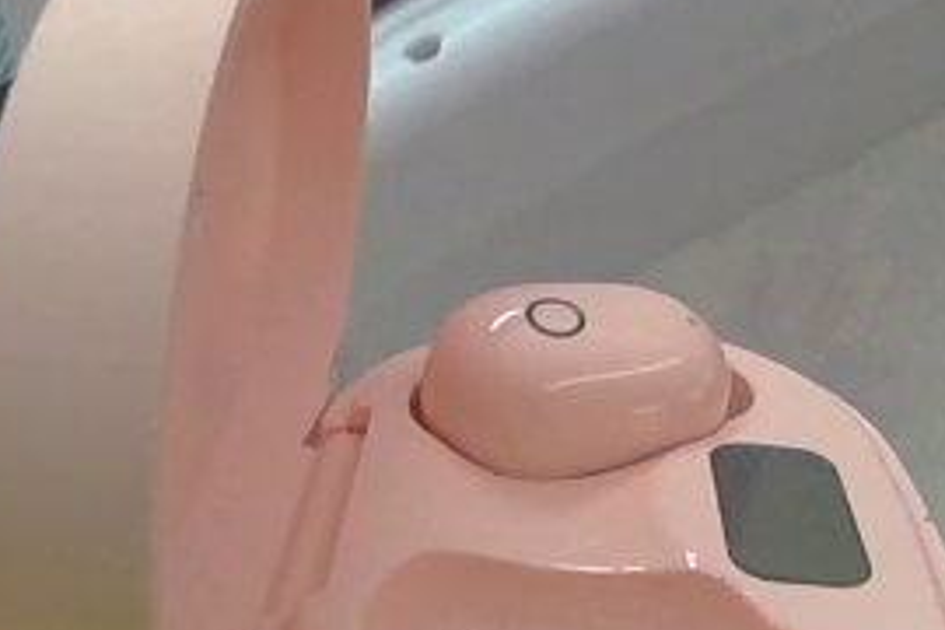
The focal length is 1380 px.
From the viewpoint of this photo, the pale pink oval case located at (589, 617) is 7.6 centimetres away.
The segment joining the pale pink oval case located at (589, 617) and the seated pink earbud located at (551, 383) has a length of 1.6 centimetres.
